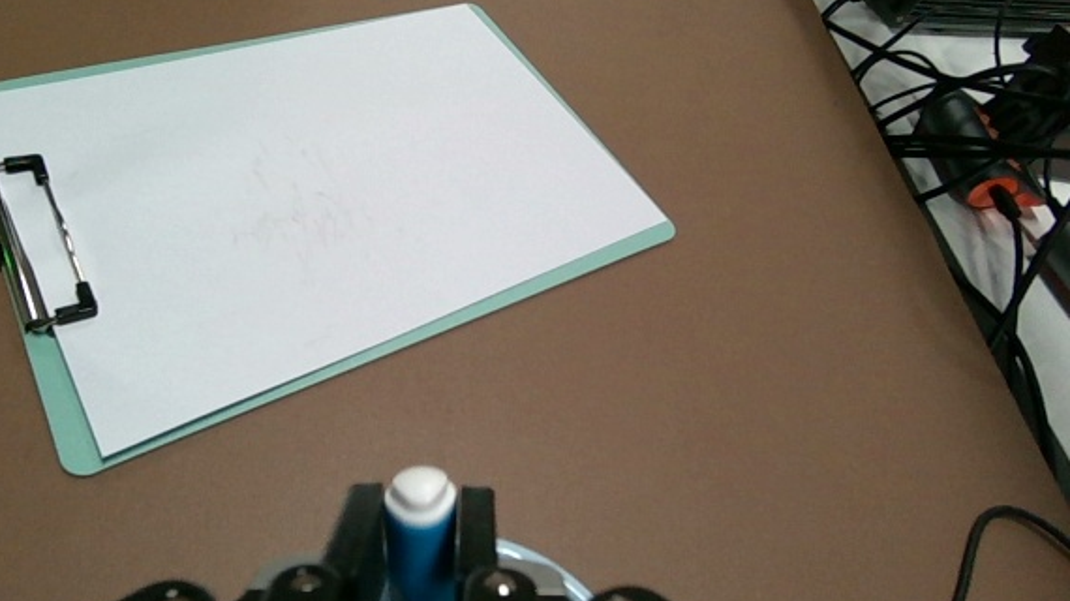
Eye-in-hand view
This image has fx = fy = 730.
**How wide does the clipboard @ <458, 124> measure? Report lengths in cm. Return JSON.**
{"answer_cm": 30.7}

**Between the blue marker @ <421, 498> and the clipboard @ <458, 124>, which is nearer the lens? Return JSON.**
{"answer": "blue marker"}

